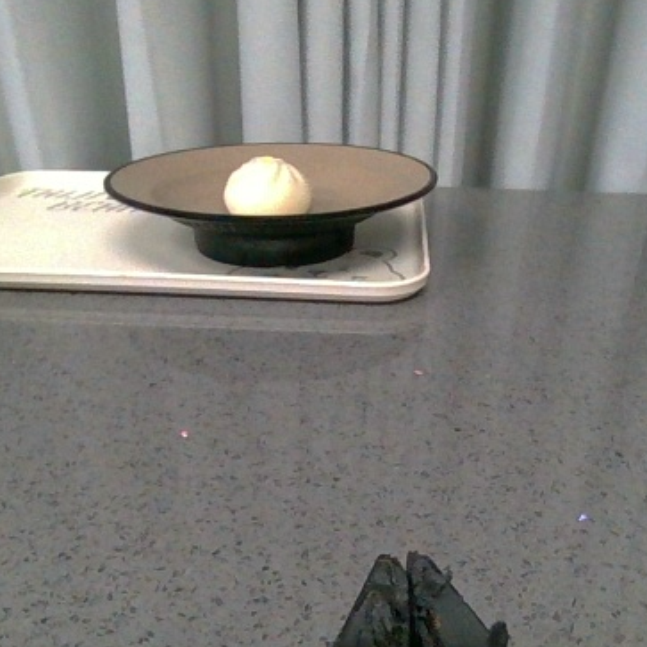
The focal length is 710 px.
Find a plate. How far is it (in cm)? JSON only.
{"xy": [357, 182], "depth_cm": 53.8}
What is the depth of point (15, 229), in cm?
54.4
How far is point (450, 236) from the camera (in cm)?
54.4
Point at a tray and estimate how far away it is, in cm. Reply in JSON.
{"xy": [29, 229], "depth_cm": 53.9}
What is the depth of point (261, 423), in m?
0.305
